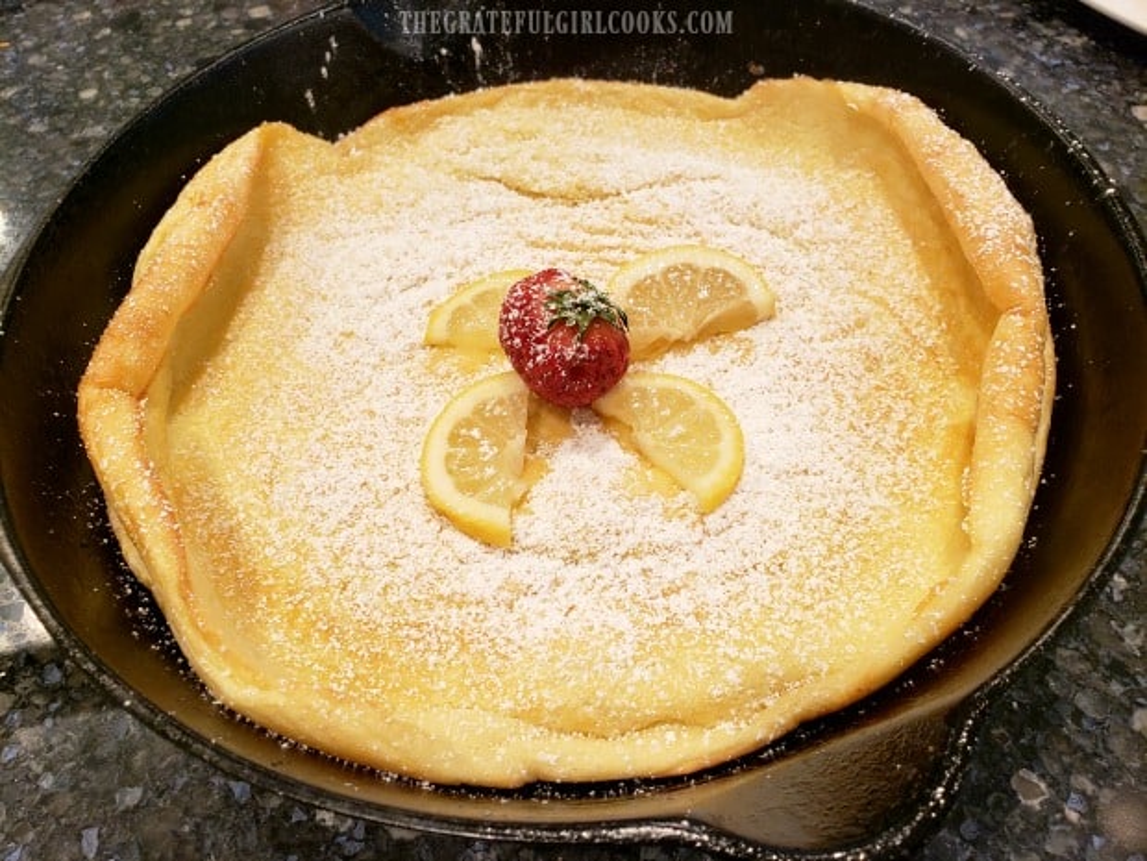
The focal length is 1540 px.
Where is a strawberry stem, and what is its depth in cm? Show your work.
Pixel: (583, 308)
Endpoints: (546, 302), (628, 319)
Size in pixels = √((628 - 546)² + (319 - 302)²) = 84 px
Physical size ≈ 2.3 cm
Depth = focal length × physical size / size in pixels = 1540 × 2.3 / 84 = 42.2 cm
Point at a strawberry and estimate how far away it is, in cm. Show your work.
Pixel: (563, 337)
Endpoints: (517, 282), (607, 389)
Size in pixels = √((607 - 517)² + (389 - 282)²) = 140 px
Physical size ≈ 3.8 cm
Depth = focal length × physical size / size in pixels = 1540 × 3.8 / 140 = 41.8 cm
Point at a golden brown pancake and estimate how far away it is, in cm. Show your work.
Pixel: (598, 560)
Endpoints: (102, 486), (1049, 367)
Size in pixels = √((1049 - 102)² + (486 - 367)²) = 954 px
Physical size ≈ 26.7 cm
Depth = focal length × physical size / size in pixels = 1540 × 26.7 / 954 = 43.1 cm
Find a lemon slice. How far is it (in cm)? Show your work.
Pixel: (478, 458)
Endpoints: (467, 534), (491, 376)
Size in pixels = √((491 - 467)² + (534 - 376)²) = 160 px
Physical size ≈ 4.3 cm
Depth = focal length × physical size / size in pixels = 1540 × 4.3 / 160 = 41.4 cm
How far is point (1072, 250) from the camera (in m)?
0.448
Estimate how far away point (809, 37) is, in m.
0.528
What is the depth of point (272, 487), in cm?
42.9
